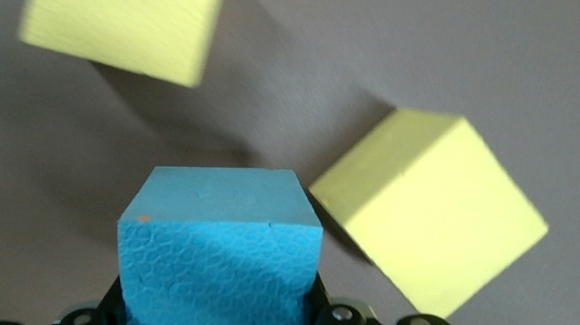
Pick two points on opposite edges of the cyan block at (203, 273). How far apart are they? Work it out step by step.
Actual size ≈ 5.4 cm
Opposite edges: (120, 273), (315, 273)
Size in the image = 315 - 120 = 195 px
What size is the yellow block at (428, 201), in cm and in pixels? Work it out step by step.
Actual size ≈ 7.8 cm
Opposite edges: (370, 134), (493, 276)
Size in the image = sqrt((493 - 370)^2 + (276 - 134)^2) = 188 px
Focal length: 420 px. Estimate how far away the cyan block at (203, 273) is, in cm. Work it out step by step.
Distance from the camera = focal length * actual size / size in the image = 420 * 5.4 / 195 = 11.6 cm
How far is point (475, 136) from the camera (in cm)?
15.7
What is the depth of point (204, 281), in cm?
11.7
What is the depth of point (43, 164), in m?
0.206
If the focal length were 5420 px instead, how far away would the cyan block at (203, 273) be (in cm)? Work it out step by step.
Distance from the camera = focal length * actual size / size in the image = 5420 * 5.4 / 195 = 150.1 cm
